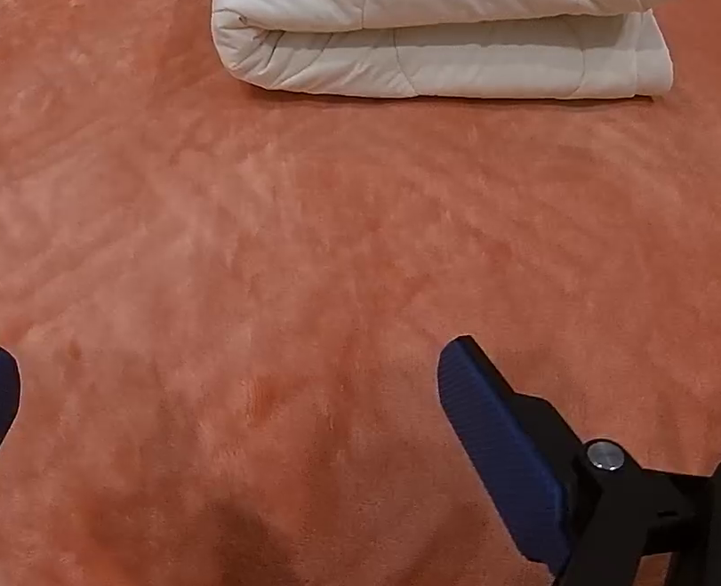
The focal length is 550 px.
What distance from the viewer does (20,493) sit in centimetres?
16.3

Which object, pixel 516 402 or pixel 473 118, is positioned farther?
pixel 473 118

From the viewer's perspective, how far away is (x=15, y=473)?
167 millimetres

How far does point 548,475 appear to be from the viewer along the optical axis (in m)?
0.080

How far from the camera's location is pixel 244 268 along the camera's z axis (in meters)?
0.219

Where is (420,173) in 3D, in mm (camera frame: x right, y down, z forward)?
(29, -54, 251)

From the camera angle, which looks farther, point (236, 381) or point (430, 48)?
point (430, 48)

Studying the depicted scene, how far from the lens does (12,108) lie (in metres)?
0.273

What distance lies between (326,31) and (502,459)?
0.217 m

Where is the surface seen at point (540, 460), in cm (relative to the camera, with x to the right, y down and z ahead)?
(3.0, 2.8, 8.3)

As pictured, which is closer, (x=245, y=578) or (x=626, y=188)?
(x=245, y=578)

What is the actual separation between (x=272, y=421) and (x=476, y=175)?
0.478 feet

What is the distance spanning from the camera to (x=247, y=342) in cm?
20.1

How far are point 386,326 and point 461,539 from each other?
3.32 inches

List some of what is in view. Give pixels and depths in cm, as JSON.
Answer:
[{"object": "orange plush bed cover", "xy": [135, 233], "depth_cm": 22.6}]

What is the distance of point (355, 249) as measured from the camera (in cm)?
22.7

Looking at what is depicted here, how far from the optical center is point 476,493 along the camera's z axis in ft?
0.578

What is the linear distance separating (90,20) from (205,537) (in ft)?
1.192
